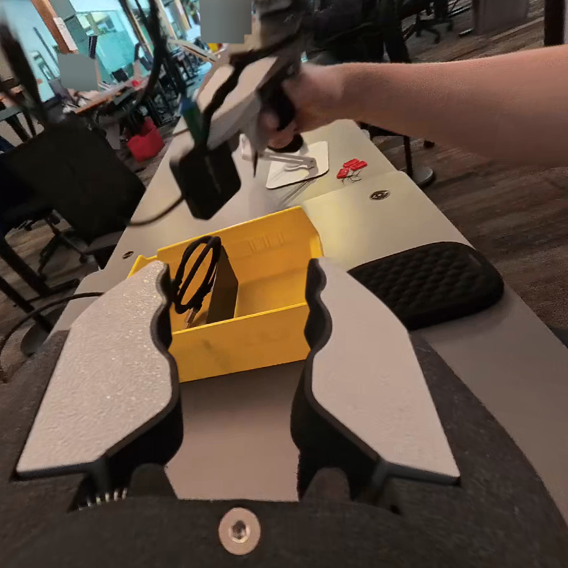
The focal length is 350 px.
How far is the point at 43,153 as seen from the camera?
1235mm

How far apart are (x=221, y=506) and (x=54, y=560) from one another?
23 mm

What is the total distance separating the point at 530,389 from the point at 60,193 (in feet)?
4.827

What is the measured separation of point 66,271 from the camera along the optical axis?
2.557m

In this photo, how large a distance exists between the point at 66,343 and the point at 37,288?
2.803 meters

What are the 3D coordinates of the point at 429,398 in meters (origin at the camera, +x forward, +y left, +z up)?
(0.078, -0.030, -0.024)

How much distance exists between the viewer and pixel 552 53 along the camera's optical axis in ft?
1.053

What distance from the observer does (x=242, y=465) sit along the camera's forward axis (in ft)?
1.173

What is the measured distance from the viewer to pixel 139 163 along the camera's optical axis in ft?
14.997

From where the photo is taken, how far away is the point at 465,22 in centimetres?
409.9

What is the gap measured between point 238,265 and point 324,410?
511 mm

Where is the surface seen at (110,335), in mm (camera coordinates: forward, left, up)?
(84, 45, -13)

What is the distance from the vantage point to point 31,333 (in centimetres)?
192.6

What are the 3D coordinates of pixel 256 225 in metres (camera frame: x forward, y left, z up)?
(0.532, 0.048, 0.089)

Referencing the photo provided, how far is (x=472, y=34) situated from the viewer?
376.5 cm

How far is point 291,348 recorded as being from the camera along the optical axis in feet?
1.369
